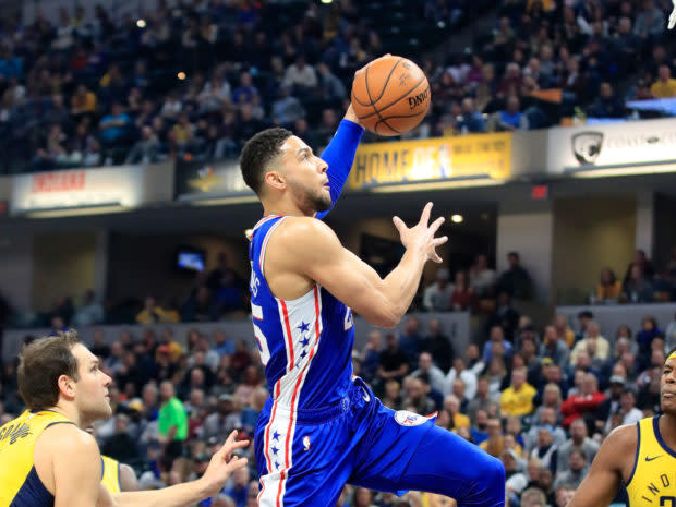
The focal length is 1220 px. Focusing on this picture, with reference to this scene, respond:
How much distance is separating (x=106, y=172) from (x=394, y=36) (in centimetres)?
577

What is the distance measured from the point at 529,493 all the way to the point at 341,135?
18.4ft

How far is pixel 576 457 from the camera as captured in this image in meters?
11.4

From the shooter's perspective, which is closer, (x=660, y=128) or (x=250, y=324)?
(x=660, y=128)

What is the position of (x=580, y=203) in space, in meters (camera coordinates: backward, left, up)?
(-20.25, -4.03, 0.83)

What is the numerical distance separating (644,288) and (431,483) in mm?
11989

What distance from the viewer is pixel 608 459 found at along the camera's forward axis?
18.7 feet

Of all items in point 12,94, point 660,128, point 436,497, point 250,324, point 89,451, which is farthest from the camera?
point 12,94

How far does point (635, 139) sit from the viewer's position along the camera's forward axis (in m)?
16.8

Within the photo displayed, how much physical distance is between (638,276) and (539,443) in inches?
206

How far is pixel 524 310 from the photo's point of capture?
61.9 feet

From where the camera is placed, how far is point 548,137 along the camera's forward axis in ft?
57.7

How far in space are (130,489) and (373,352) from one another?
30.1 feet

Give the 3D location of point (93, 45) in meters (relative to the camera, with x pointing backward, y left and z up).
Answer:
(-26.01, 5.21, 4.43)

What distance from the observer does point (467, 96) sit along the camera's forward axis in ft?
61.7

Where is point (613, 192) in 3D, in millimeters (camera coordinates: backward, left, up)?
(-19123, -4317, 957)

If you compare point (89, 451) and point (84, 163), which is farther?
point (84, 163)

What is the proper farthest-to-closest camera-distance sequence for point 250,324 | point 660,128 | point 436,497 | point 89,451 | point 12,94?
point 12,94, point 250,324, point 660,128, point 436,497, point 89,451

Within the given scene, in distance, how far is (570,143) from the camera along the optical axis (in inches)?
686

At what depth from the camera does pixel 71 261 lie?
25.6 m

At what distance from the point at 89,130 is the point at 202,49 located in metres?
2.73

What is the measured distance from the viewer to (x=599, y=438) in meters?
12.2

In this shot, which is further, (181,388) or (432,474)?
(181,388)
